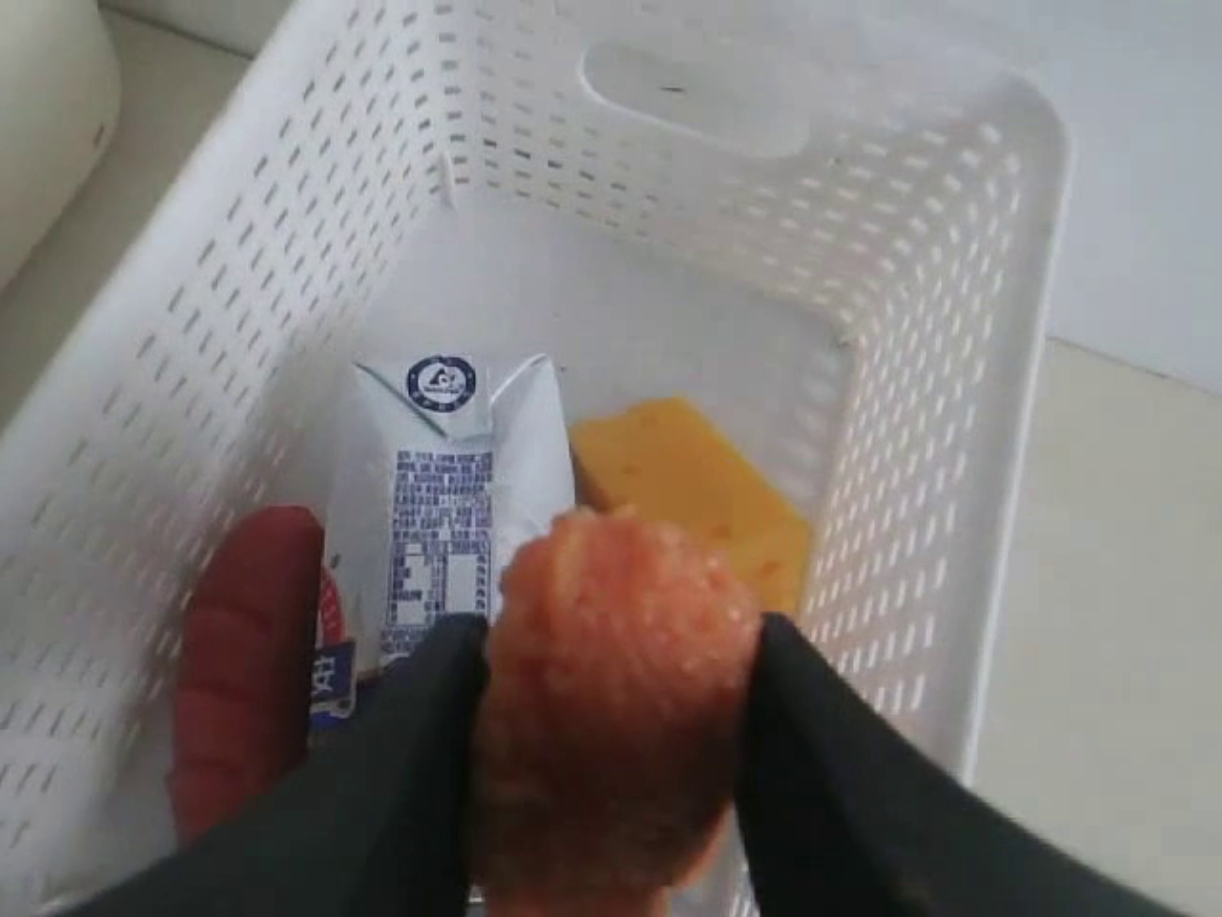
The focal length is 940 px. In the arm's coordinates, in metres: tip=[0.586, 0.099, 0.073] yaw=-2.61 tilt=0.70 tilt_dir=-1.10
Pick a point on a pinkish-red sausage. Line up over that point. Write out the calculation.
Pinkish-red sausage: pixel (611, 652)
Where the gripper would land: (619, 686)
Offset right in the image ≈ -0.003 m
Offset up in the image ≈ 0.002 m
Image right, in the arm's axes = (cos(yaw), sin(yaw)) = (cos(-2.61), sin(-2.61)) = (-0.862, -0.507)
Image up, in the arm's axes = (-sin(yaw), cos(yaw)) = (0.507, -0.862)
Move = offset right × image right + offset up × image up = -0.003 × (-0.862, -0.507) + 0.002 × (0.507, -0.862) = (0.004, 0.000) m
Goal = tip + move = (0.586, 0.099) + (0.004, 0.000) = (0.590, 0.099) m
Distance to move = √(0.004² + 0.000²) = 0.004 m
Lined up already (within 0.02 m)? 0.004 < 0.02, so yes
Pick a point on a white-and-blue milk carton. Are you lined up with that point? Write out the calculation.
White-and-blue milk carton: pixel (442, 497)
Where the gripper would land: (619, 686)
Offset right in the image ≈ -0.029 m
Offset up in the image ≈ 0.037 m
Image right, in the arm's axes = (cos(yaw), sin(yaw)) = (cos(-2.61), sin(-2.61)) = (-0.862, -0.507)
Image up, in the arm's axes = (-sin(yaw), cos(yaw)) = (0.507, -0.862)
Move = offset right × image right + offset up × image up = -0.029 × (-0.862, -0.507) + 0.037 × (0.507, -0.862) = (0.044, -0.017) m
Goal = tip + move = (0.586, 0.099) + (0.044, -0.017) = (0.630, 0.082) m
Distance to move = √(0.044² + (-0.017)²) = 0.047 m
Lined up (within 0.02 m)? 0.047 ≥ 0.02, so no
